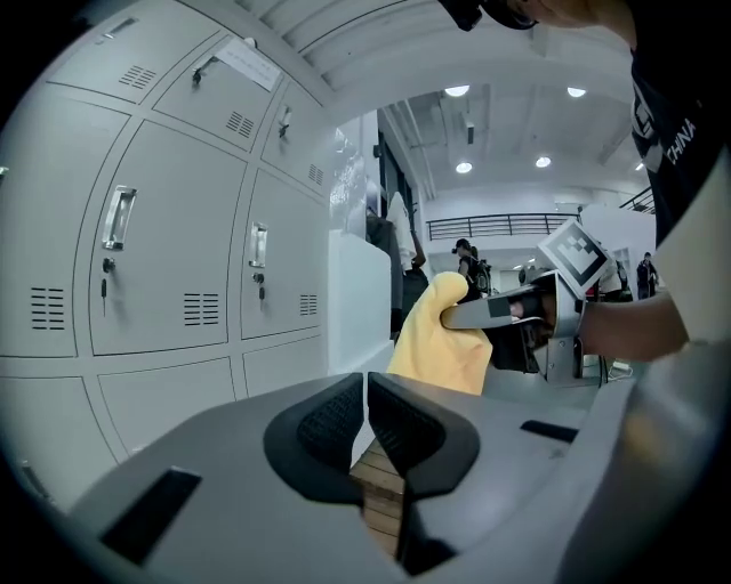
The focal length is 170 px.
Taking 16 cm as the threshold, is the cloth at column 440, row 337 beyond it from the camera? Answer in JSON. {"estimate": true}
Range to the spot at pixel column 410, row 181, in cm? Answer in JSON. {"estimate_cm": 497.6}
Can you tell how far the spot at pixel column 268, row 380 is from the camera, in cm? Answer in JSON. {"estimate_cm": 38.2}
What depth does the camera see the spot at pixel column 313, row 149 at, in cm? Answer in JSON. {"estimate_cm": 50.7}
